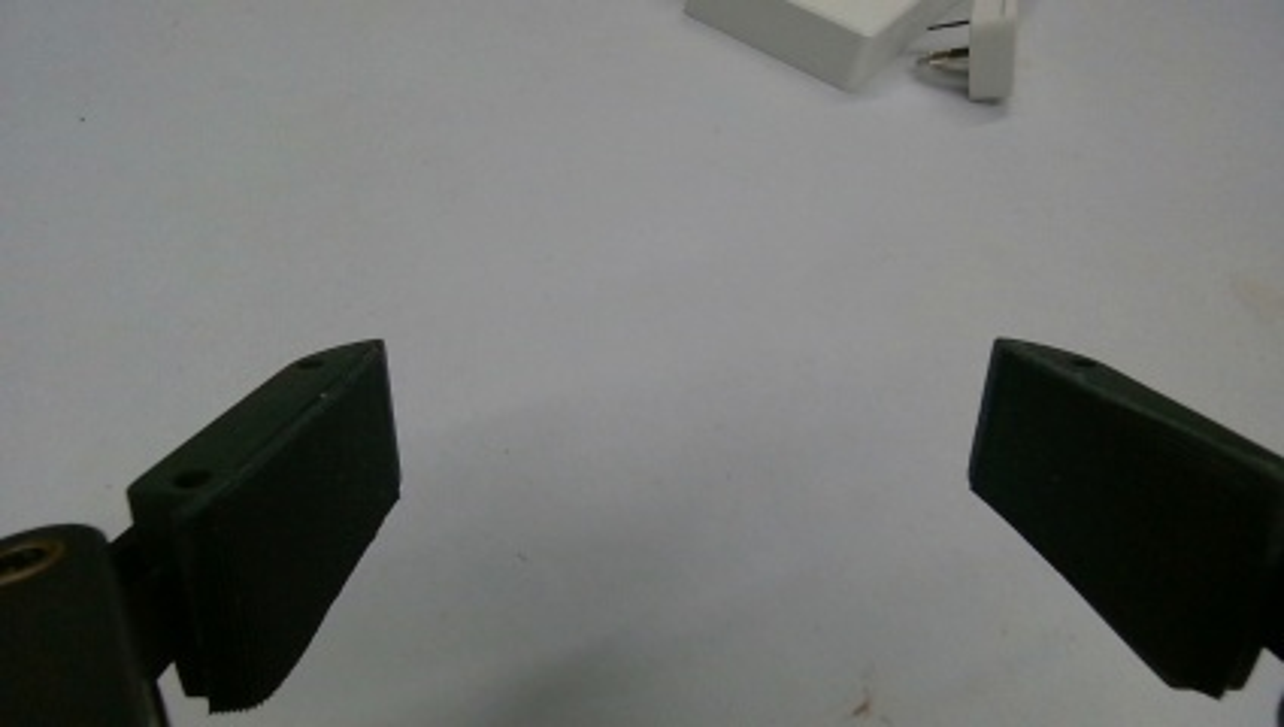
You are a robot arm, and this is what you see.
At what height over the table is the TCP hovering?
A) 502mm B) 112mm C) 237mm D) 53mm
D
